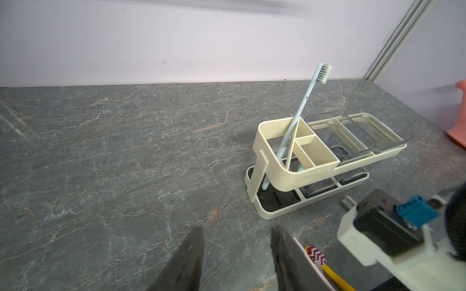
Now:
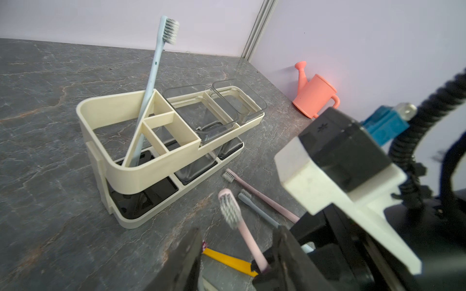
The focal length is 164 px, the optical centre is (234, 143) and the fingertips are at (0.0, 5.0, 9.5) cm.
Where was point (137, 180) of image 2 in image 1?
[290, 182]
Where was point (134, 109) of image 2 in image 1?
[282, 130]
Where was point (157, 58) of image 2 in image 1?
[307, 94]
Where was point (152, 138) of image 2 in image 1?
[300, 153]
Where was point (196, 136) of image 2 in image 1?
[336, 158]
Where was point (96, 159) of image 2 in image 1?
[266, 161]
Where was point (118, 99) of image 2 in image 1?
[276, 123]
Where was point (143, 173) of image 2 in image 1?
[295, 178]
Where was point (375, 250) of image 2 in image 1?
out of view
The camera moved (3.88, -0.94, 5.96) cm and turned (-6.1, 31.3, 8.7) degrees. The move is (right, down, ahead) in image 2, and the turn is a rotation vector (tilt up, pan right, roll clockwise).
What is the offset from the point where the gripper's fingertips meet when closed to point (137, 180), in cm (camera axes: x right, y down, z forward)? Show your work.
Match in image 1: (290, 182)
Lens distortion: small
Without the rotation = (290, 182) rotated by (6.1, -31.3, -8.7) degrees = (202, 161)
Shift in x = 202 - 137 = 65 px
Pixels from centre = 202 - 234 = -32 px
Depth = (focal length × move right - pixels from centre × move ahead) / shift = (164 × 3.88 - (-32) × 5.96) / 65 = (636.32 - (-190.72)) / 65 = 827.04 / 65 = 12.7 cm
Right of the camera ≈ -7.6 cm
Down from the camera ≈ 2.7 cm
From the fingertips = (right, down, depth) - fingertips = (-7.6, 2.7, 12.7) - (0.0, 5.0, 9.5) = (-7.6, -2.3, 3.2) cm
Between the fingers? no
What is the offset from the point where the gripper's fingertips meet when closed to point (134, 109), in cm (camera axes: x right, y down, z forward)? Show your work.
Match in image 1: (282, 130)
Lens distortion: small
Without the rotation = (282, 130) rotated by (6.1, -31.3, -8.7) degrees = (186, 112)
Shift in x = 186 - 134 = 52 px
Pixels from centre = 186 - 234 = -48 px
Depth = (focal length × move right - pixels from centre × move ahead) / shift = (164 × 3.88 - (-48) × 5.96) / 52 = (636.32 - (-286.08)) / 52 = 922.4 / 52 = 17.7 cm
Right of the camera ≈ -10.9 cm
Down from the camera ≈ -3.4 cm
From the fingertips = (right, down, depth) - fingertips = (-10.9, -3.4, 17.7) - (0.0, 5.0, 9.5) = (-10.9, -8.4, 8.2) cm
Between the fingers? no
